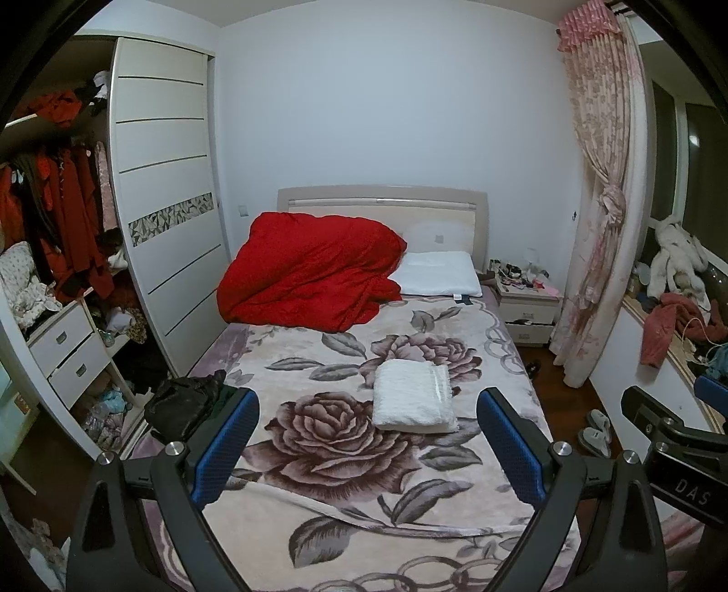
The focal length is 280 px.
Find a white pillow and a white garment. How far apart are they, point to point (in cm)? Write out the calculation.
White pillow: pixel (438, 272), depth ≈ 163.0 cm
White garment: pixel (413, 395), depth ≈ 85.8 cm
Offset in the image plane ≈ 56.6 cm
Depth offset = 163.0 - 85.8 = 77.2 cm
Straight-line distance = √(offset in the image plane² + depth offset²) = √(56.6² + 77.2²) = 95.7 cm
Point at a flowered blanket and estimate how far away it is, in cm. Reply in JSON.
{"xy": [330, 502], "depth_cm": 59.5}
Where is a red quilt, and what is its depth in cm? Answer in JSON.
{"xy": [304, 270], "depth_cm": 133.3}
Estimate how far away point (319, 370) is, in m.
1.053
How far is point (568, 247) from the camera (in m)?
1.737
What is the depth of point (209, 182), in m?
1.646
